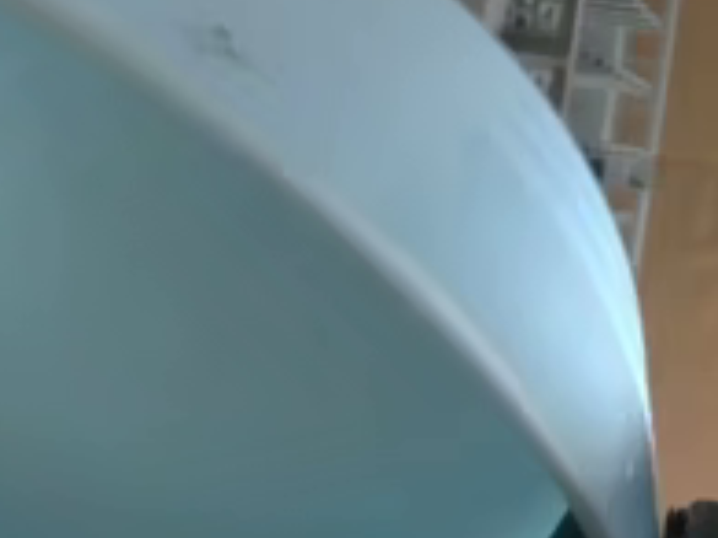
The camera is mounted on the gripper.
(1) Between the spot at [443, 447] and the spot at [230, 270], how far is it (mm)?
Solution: About 33 mm.
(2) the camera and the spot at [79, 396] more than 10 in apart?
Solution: No.
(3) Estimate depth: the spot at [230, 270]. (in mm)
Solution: About 150 mm.
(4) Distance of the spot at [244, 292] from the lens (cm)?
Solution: About 15.0 cm.
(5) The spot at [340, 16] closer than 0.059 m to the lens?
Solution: No.
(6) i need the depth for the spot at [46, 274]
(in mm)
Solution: About 154 mm.
